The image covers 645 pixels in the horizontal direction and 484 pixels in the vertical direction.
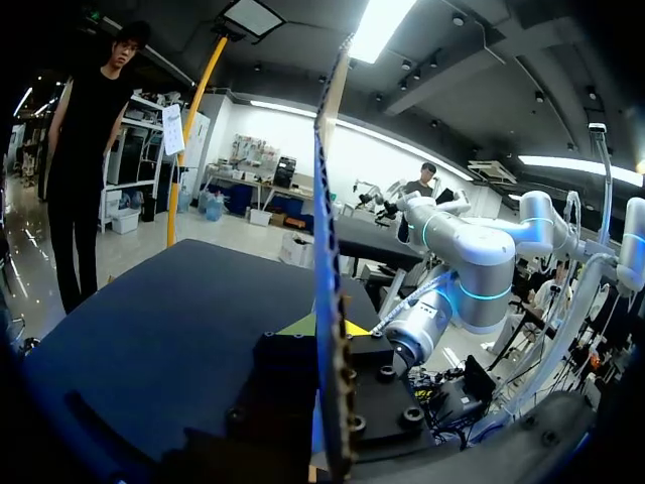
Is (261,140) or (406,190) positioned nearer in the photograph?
(406,190)

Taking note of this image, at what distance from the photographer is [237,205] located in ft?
13.62

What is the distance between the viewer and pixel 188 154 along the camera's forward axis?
3223mm

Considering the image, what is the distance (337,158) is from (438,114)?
2.54 meters

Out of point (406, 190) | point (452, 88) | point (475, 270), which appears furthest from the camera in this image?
point (452, 88)

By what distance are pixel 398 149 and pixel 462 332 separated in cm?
430.7

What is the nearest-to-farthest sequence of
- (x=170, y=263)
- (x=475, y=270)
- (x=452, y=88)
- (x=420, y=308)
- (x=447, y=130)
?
(x=475, y=270) < (x=420, y=308) < (x=170, y=263) < (x=452, y=88) < (x=447, y=130)

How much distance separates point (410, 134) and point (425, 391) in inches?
188.34

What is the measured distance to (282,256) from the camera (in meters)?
2.55

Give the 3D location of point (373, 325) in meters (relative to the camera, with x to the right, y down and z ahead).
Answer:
(0.126, 0.228, 0.503)

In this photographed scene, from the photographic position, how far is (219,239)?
2.72 metres

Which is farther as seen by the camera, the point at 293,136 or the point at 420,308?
the point at 293,136

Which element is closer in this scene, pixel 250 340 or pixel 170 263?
pixel 250 340

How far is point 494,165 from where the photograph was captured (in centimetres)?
314.3

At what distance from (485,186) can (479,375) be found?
6.18 metres

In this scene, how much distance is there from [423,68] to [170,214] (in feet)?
11.47

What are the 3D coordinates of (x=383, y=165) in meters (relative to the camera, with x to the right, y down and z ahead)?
(1.407, -1.686, 4.754)

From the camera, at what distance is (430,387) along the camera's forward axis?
0.98m

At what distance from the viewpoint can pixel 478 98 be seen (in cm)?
224.2

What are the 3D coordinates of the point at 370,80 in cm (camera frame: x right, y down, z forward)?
(86.8, -295.9, 316.9)

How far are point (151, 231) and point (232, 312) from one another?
2.83m

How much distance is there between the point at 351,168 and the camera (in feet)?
15.34

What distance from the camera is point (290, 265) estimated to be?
734mm
